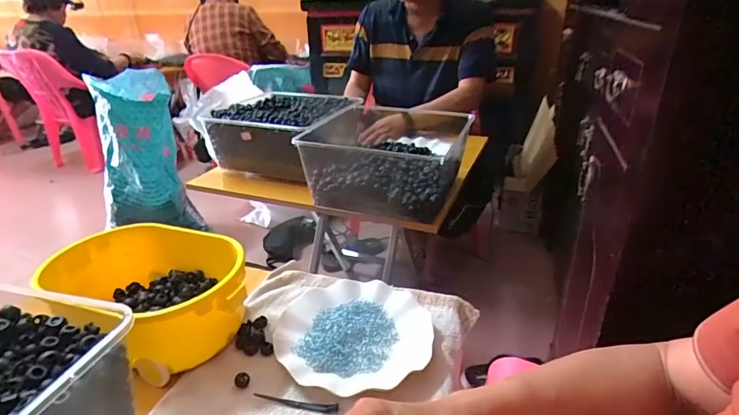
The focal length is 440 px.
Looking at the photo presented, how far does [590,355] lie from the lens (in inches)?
16.20

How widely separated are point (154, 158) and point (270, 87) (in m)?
0.645

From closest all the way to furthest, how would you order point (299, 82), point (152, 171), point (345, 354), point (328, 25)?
1. point (345, 354)
2. point (152, 171)
3. point (328, 25)
4. point (299, 82)

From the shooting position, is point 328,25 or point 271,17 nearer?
point 328,25

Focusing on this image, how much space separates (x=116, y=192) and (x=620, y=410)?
5.517 ft

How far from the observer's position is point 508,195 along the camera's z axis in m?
1.705

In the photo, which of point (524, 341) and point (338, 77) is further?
point (338, 77)

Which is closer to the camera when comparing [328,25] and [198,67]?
[328,25]

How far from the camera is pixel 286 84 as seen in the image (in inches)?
78.49

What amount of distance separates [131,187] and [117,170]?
0.248 feet

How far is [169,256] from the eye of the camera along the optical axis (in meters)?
0.621

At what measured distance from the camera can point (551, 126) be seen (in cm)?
163.4

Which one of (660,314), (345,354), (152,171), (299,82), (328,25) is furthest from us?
(299,82)

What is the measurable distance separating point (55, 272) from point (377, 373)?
41.1cm

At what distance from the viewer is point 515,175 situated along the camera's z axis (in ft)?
5.729

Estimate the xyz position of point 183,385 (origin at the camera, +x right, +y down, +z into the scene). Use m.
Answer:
(-0.202, 0.193, 0.473)

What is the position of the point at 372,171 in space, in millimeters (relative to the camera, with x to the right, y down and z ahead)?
(7, -71, 853)

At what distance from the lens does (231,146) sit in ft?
3.321

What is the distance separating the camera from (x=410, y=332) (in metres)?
0.529

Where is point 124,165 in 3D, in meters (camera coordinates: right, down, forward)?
(-0.857, -0.148, 1.522)

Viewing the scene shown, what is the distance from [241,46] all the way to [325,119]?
143.7 centimetres

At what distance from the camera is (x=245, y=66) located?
6.624ft

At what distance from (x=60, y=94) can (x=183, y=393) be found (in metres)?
2.513
